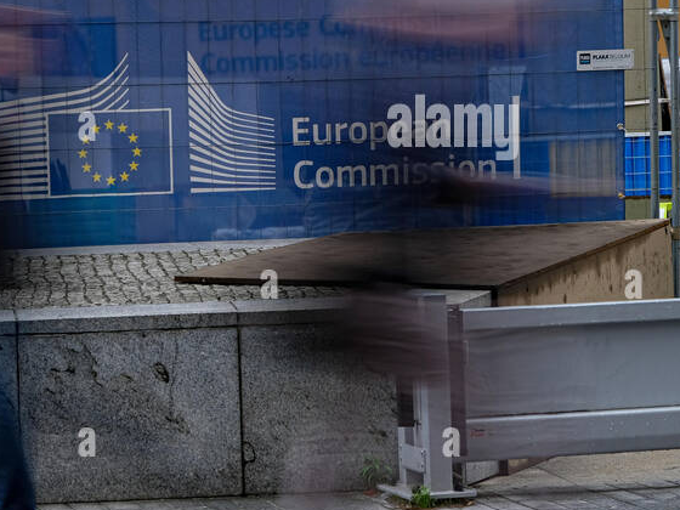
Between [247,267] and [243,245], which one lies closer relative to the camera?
[247,267]

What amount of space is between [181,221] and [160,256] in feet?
1.02

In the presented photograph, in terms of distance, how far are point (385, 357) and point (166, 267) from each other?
13.8 ft

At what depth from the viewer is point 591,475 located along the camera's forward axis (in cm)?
829

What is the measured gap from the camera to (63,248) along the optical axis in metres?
10.1

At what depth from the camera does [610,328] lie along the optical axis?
7915 millimetres

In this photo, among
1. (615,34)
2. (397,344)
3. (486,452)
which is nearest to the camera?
(397,344)

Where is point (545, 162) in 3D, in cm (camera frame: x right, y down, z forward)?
(116, -52, 985)

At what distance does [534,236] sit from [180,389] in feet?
8.39

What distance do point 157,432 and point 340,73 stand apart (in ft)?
9.18

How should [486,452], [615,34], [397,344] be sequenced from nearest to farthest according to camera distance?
[397,344] < [486,452] < [615,34]

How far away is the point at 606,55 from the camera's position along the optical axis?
9731 mm

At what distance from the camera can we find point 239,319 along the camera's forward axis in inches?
312

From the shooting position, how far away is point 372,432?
8.09 metres

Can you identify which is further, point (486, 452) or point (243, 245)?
point (243, 245)

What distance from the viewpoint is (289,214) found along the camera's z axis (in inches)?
401

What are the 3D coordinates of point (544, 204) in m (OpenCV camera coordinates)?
(1.17, -0.29, 10.03)

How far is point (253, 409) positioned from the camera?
8.00 m

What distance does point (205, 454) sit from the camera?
8.02 metres

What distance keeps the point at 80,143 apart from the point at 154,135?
41 cm

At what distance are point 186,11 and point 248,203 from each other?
1146 mm

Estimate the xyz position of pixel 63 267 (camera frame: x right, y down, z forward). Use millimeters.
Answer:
(-1556, 69, 10061)

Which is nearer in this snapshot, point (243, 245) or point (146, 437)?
point (146, 437)
